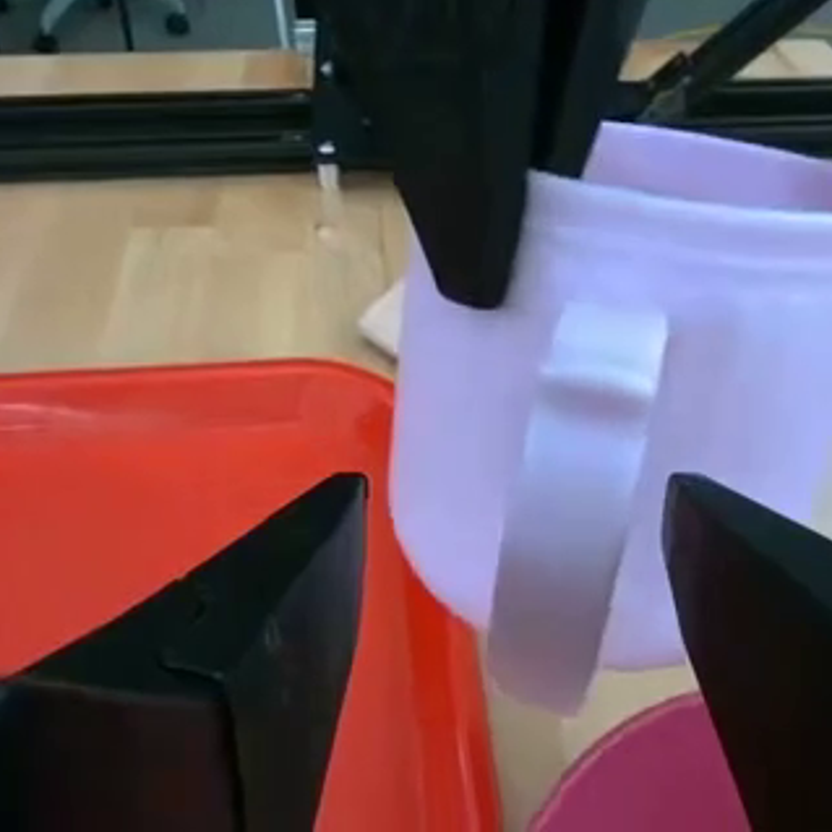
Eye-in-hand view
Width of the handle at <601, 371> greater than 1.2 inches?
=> Nope
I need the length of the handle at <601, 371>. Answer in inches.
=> About 2.1 inches
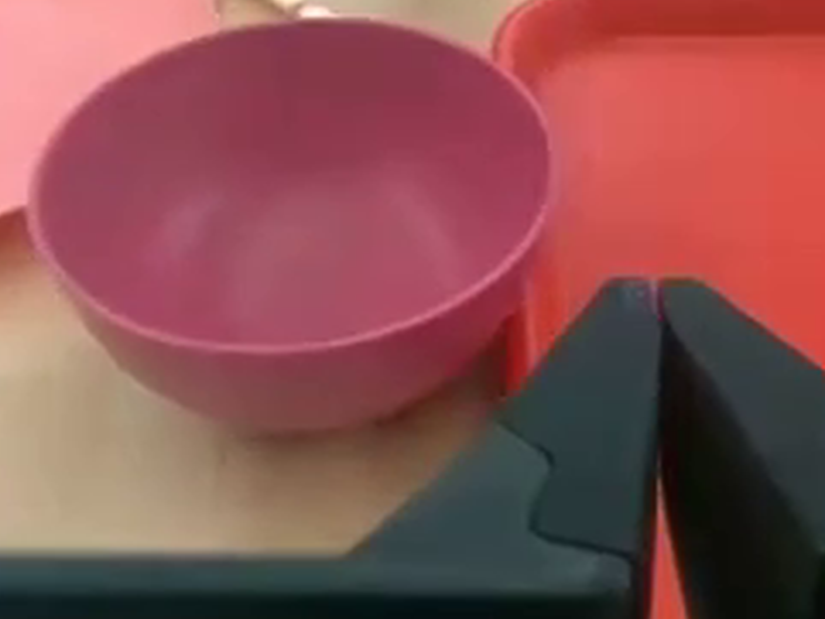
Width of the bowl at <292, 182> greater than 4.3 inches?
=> Yep
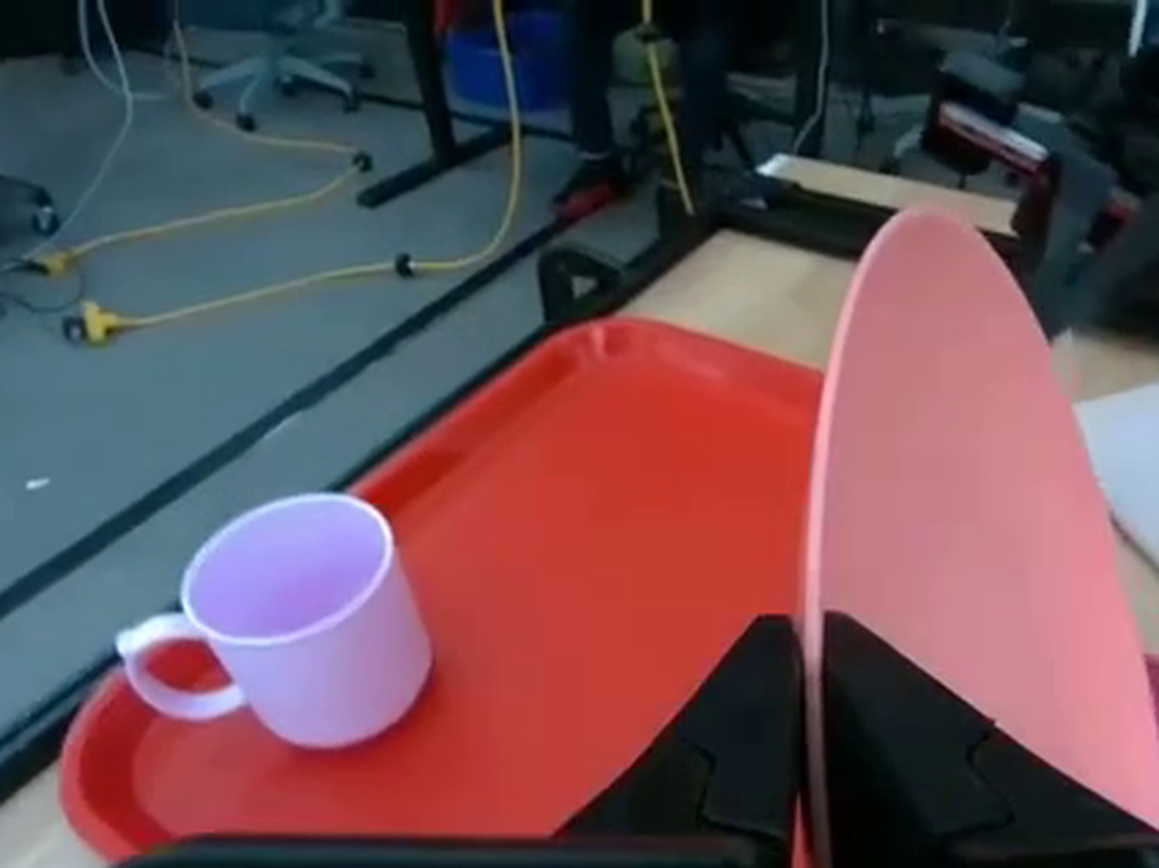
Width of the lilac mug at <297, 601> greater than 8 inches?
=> Nope
